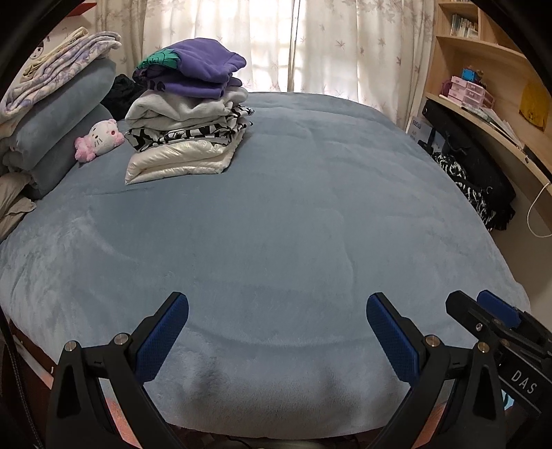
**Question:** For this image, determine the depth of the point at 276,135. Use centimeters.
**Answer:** Approximately 63.3cm.

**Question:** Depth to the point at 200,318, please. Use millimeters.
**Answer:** Approximately 241mm.

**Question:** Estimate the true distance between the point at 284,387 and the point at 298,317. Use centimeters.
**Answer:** Approximately 9.2cm.

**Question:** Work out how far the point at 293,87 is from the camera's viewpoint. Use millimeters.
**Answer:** Approximately 1156mm.

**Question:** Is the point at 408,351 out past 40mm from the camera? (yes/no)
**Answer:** Yes.

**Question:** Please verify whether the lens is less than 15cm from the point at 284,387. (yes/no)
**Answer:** No.

